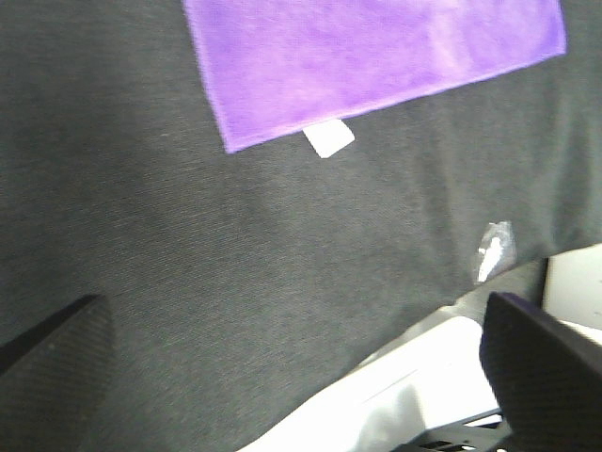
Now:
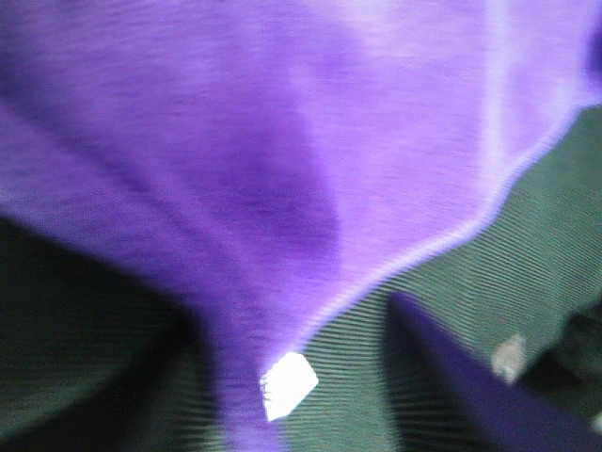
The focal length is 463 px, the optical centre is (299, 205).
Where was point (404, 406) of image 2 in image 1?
on the gripper
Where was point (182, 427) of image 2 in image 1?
on the gripper
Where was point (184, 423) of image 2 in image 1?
on the gripper
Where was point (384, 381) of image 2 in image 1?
on the gripper
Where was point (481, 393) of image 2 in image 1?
on the gripper
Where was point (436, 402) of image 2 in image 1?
on the gripper
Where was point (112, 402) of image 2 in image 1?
on the gripper
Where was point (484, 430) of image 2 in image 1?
on the gripper
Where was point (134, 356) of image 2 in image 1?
on the gripper
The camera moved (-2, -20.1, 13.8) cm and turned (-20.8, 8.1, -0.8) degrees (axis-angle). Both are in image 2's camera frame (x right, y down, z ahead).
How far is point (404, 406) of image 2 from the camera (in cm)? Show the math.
Same point in image 1: it moves with the camera, so can't triangulate
Depth ≈ 9.9 cm
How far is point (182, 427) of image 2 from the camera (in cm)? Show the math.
Same point in image 1: it moves with the camera, so can't triangulate
Depth ≈ 8.6 cm
